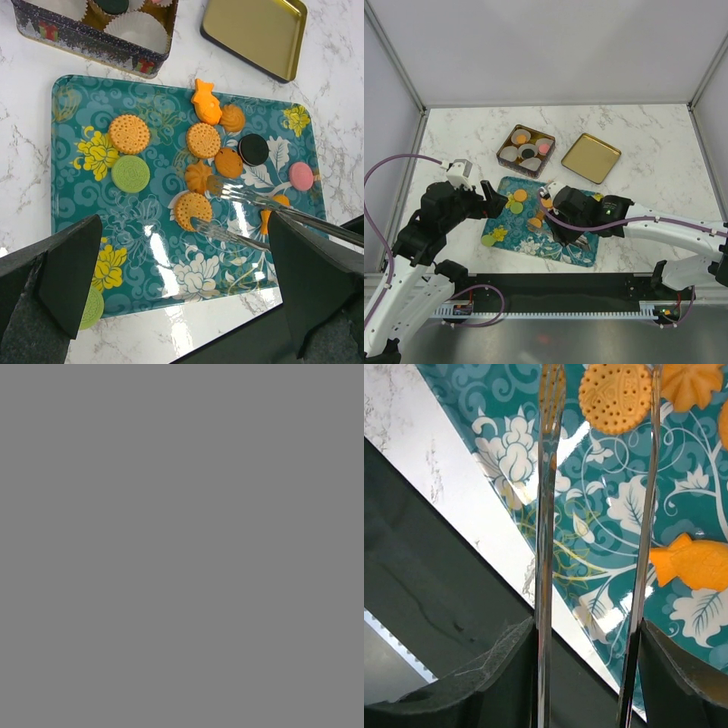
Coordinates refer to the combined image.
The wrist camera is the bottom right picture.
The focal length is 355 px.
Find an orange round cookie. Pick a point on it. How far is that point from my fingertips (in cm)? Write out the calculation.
Where the fingertips would meet: at (586, 628), depth ~ 14.9 cm
Orange round cookie: at (615, 395), depth ~ 22.1 cm
Ahead = object depth - fingertip depth = 22.1 - 14.9 = 7.2 cm
Right of the fingertips ~ 1.7 cm
Down from the fingertips ~ -13.6 cm
Total distance = sqrt(ahead**2 + right**2 + down**2) = sqrt(7.2**2 + 1.7**2 + (-13.6)**2) = 15.5 cm
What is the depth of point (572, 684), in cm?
30.0
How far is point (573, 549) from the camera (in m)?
0.267
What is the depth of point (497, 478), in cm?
25.5
